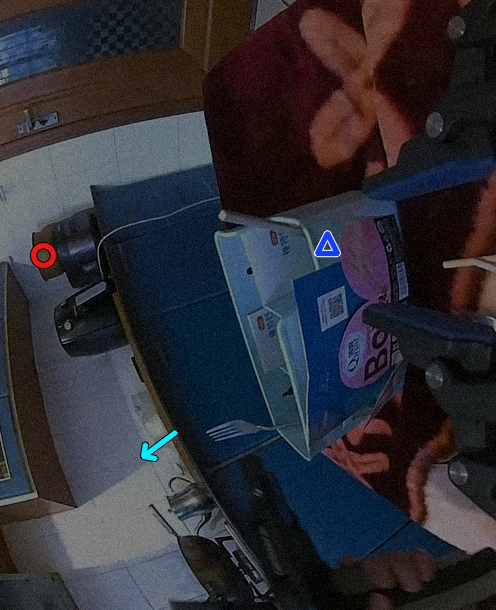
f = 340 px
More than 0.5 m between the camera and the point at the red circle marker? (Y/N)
Y
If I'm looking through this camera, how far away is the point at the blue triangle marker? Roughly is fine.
Around 0.2 m
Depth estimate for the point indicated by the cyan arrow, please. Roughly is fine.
Around 1.2 m
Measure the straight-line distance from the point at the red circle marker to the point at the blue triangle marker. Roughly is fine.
Around 1.4 m
